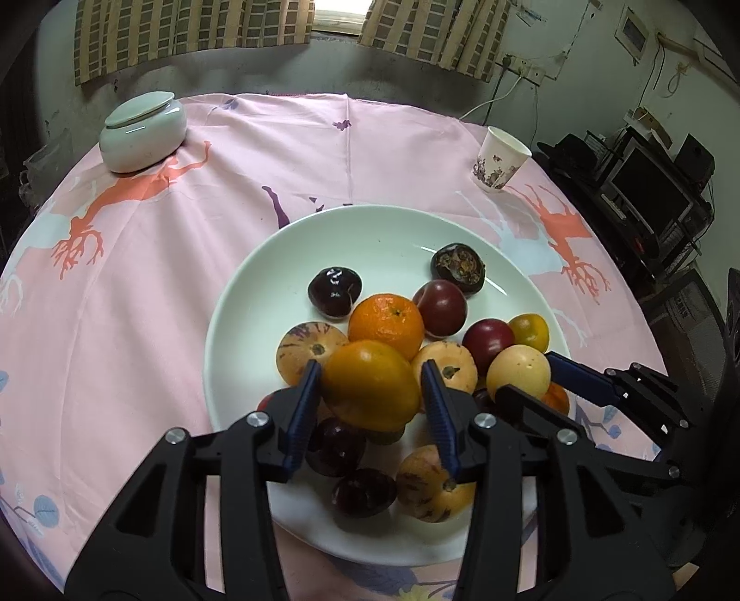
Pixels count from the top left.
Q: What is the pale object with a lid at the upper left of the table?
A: A lidded ceramic jar.
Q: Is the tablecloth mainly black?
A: No, it's mainly pink.
Q: Give the range difference of the paper cup near <499, 159> relative to the spot at pixel <403, 420>. Measure in centimetres. Just the number.
A: 22
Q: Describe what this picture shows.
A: A black gripper holds a yellow-orange fruit above a white plate of assorted fruit on a pink patterned tablecloth, with a paper cup and a lidded jar farther back.
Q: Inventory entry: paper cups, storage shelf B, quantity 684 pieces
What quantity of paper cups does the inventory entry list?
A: The entry lists 684 pieces.
